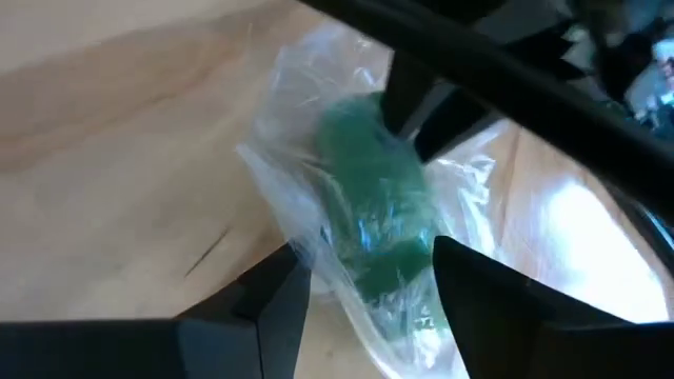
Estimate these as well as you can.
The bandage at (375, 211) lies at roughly 13 cm from the camera.
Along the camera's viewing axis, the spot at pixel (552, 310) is 6 cm out.
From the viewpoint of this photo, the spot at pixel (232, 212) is 13 cm away.
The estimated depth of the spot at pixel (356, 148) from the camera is 14 cm.
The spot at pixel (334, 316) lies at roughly 13 cm from the camera.
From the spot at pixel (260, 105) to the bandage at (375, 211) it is 7 cm.
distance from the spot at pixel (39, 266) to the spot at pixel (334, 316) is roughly 9 cm
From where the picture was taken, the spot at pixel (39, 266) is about 9 cm away.
